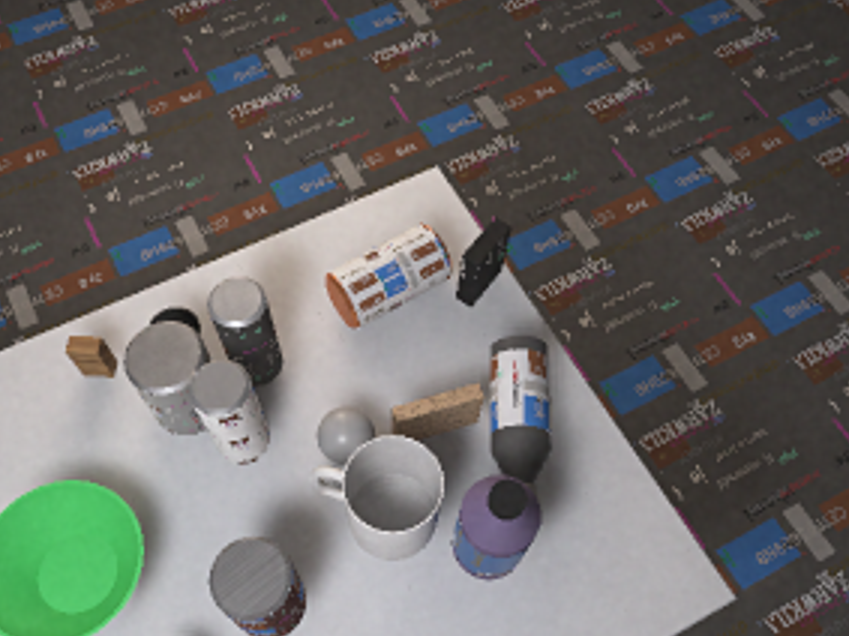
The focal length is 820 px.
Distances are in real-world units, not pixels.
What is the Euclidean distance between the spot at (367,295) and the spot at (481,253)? 122 mm
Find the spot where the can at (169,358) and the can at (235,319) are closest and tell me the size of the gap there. 15 mm
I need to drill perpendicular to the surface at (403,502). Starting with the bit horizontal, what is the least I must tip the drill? 90°
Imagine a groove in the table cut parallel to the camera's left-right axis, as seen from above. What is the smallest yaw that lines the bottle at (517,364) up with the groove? 88°
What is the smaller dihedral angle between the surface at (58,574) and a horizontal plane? 0°
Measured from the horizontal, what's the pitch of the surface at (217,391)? 1°
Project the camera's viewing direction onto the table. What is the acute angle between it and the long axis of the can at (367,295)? 53°
